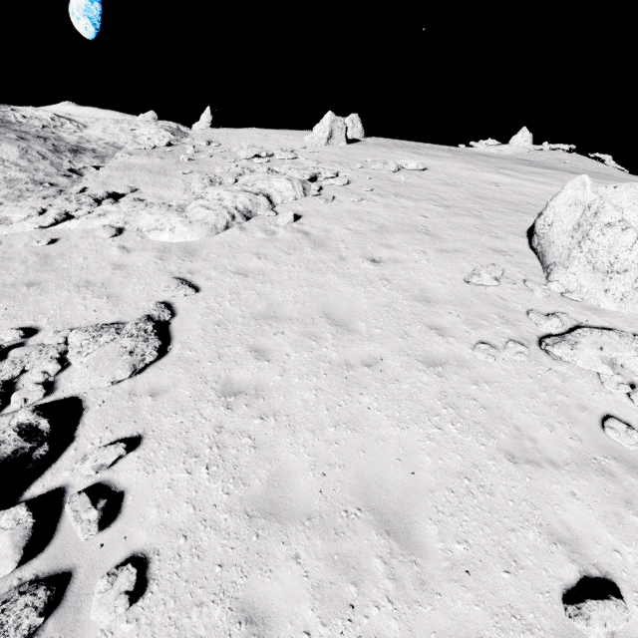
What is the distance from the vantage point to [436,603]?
389cm

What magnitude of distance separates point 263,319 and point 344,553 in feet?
16.3

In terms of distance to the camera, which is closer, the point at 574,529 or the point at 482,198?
the point at 574,529

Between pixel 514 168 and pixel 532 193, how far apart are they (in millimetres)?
7400

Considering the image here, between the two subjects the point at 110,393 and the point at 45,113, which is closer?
the point at 110,393

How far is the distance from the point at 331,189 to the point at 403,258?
7247 millimetres

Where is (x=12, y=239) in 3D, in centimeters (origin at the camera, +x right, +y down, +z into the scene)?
(-1017, -263, 1059)

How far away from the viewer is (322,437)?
5.46 m

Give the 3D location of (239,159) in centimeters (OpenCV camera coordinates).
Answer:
(-501, -1005, 2016)

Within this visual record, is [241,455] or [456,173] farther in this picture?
[456,173]

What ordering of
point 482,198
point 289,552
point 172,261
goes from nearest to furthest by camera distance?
1. point 289,552
2. point 172,261
3. point 482,198

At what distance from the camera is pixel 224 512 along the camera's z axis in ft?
15.1

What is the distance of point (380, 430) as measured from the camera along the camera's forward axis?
5.57 metres

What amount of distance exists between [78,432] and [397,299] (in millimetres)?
7281

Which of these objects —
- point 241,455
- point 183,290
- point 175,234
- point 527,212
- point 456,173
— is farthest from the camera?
point 456,173

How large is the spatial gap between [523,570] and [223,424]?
479 centimetres

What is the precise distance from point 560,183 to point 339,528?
2219cm

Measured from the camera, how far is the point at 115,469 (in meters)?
5.01

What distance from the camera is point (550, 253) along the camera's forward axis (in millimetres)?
9250

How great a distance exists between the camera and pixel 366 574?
409 centimetres

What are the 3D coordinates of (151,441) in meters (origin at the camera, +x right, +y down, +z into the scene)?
(-2.82, 2.05, 5.36)

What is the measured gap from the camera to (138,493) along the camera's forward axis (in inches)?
187

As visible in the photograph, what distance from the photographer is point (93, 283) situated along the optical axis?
875 centimetres
